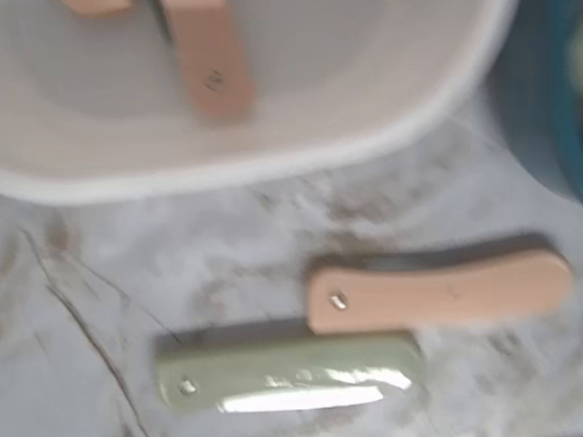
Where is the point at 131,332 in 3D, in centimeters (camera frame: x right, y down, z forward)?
(-6.0, 4.0, 22.6)

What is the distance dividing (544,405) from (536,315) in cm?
3.7

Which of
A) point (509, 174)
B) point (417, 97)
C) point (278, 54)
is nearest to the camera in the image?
point (417, 97)

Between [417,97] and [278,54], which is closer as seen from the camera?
[417,97]

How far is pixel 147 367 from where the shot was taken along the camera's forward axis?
22.8 centimetres

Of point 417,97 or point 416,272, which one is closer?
point 417,97

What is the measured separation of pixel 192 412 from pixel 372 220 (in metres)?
0.097

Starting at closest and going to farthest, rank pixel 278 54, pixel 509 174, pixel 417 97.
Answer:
1. pixel 417 97
2. pixel 278 54
3. pixel 509 174

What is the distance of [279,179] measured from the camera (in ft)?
0.734

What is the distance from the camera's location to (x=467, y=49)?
15.7 centimetres

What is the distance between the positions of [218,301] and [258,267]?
1.9 centimetres

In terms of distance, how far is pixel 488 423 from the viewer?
0.809 feet

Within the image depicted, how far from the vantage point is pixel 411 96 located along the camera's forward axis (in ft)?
0.529

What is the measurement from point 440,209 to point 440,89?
0.266 ft

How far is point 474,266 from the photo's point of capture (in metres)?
0.230

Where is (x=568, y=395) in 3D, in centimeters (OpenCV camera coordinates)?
(11.3, 6.8, 24.9)

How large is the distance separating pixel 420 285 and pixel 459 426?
62mm

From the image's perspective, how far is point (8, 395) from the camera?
8.84 inches

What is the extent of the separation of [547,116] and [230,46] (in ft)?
0.330

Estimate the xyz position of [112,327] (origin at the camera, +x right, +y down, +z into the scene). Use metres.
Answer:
(-0.066, 0.038, 0.225)

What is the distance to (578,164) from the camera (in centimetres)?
16.5

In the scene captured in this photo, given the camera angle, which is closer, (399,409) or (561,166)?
(561,166)

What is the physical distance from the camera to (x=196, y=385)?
0.752ft
